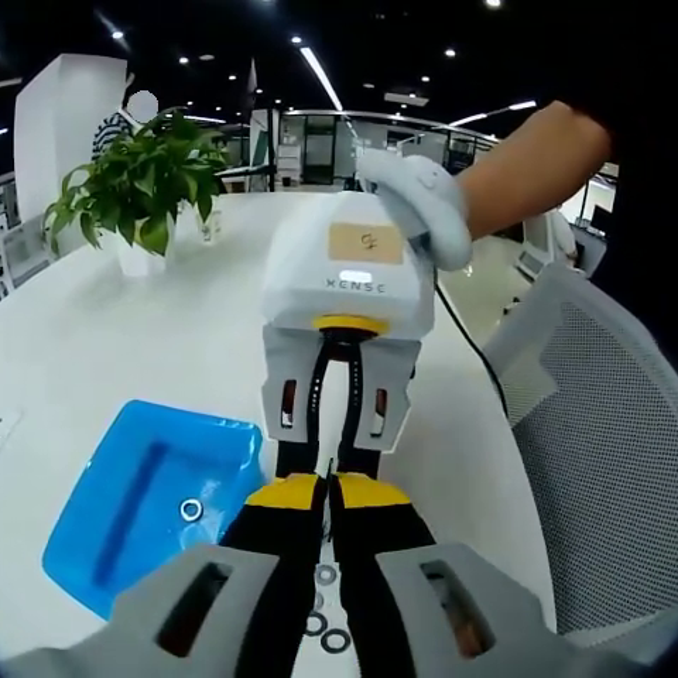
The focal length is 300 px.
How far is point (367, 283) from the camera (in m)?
0.093
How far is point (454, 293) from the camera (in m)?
2.489
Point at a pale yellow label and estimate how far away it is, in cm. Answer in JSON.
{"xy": [352, 240], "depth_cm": 9.6}
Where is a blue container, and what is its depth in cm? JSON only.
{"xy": [160, 455], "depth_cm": 22.1}
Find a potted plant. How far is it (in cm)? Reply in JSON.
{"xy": [157, 168], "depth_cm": 37.8}
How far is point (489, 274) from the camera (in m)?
2.973
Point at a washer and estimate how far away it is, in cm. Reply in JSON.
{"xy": [192, 509], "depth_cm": 18.6}
